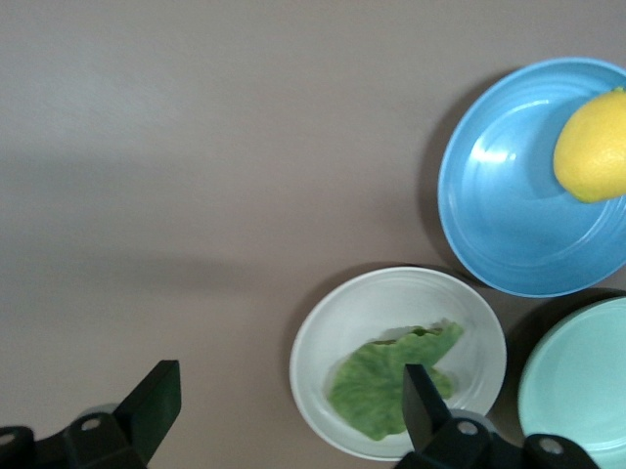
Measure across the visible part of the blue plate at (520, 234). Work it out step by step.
Actual size ≈ 19.2 cm
Edge pixels: (532, 64), (532, 296)
Size in pixels = 296 − 64 = 232 px
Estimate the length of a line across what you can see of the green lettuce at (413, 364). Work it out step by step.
Actual size ≈ 14.4 cm
Edge pixels: (343, 418), (462, 328)
Size in pixels = √((462 − 343)² + (418 − 328)²) = 149 px
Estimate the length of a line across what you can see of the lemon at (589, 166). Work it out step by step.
Actual size ≈ 7.6 cm
Edge pixels: (589, 102), (589, 202)
Size in pixels = 202 − 102 = 100 px
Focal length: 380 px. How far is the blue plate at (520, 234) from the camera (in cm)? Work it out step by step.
Depth = focal length × actual size / size in pixels = 380 × 19.2 / 232 = 31.4 cm
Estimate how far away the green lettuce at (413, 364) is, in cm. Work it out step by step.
Depth = focal length × actual size / size in pixels = 380 × 14.4 / 149 = 36.7 cm
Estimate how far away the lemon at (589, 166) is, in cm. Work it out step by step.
Depth = focal length × actual size / size in pixels = 380 × 7.6 / 100 = 28.9 cm
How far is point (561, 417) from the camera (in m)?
0.376
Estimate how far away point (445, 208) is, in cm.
31.5
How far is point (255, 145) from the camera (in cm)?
32.2
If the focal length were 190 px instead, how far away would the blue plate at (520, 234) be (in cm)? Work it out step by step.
Depth = focal length × actual size / size in pixels = 190 × 19.2 / 232 = 15.7 cm
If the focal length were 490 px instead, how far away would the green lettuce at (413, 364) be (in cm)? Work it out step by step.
Depth = focal length × actual size / size in pixels = 490 × 14.4 / 149 = 47.4 cm
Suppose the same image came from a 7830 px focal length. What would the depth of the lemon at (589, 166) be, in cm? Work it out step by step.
Depth = focal length × actual size / size in pixels = 7830 × 7.6 / 100 = 595.1 cm
